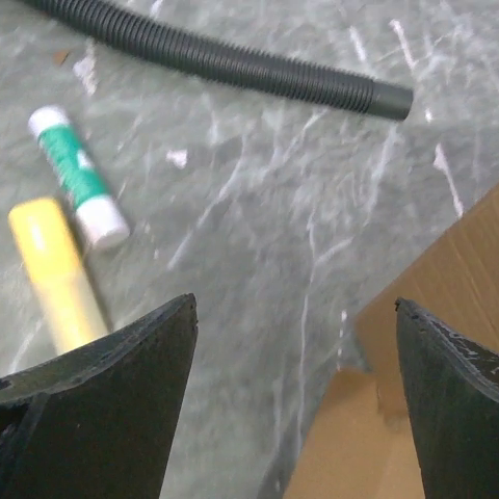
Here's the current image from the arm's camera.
Does the green glue stick near x=105, y=229 stretch wider than 3cm?
Answer: No.
Distance from camera: which is greater, the dark ribbed hose near x=193, y=54 or the green glue stick near x=105, y=229?
Answer: The dark ribbed hose.
How long is the green glue stick near x=105, y=229 please?
Answer: 8.7cm.
